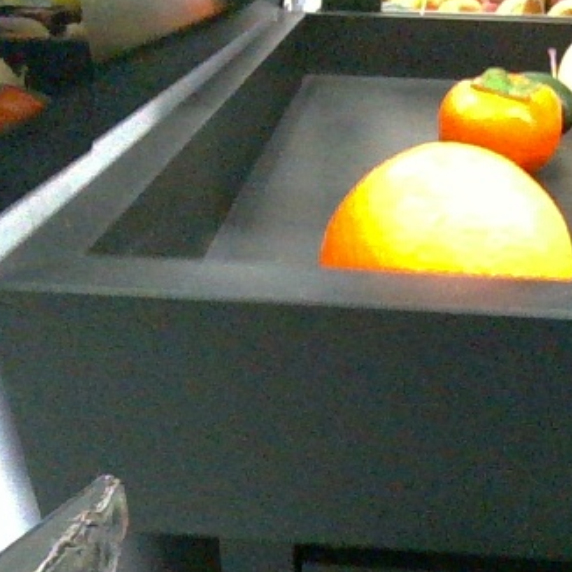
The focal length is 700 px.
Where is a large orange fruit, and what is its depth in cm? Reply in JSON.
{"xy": [451, 209], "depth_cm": 23.3}
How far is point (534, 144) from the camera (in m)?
0.47
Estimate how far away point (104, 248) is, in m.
0.22
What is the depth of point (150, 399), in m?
0.20
